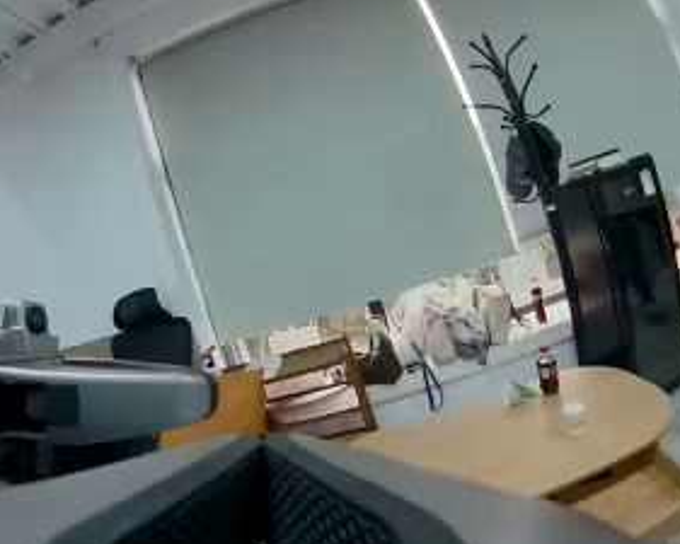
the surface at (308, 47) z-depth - 1.86 metres.
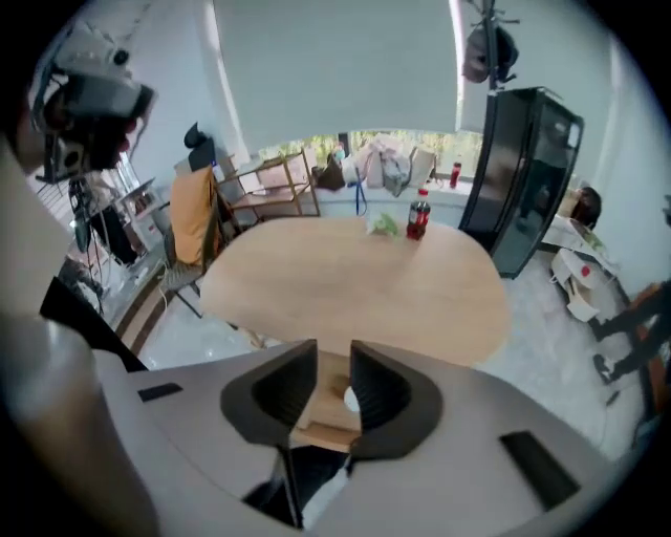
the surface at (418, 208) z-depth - 0.41 metres.
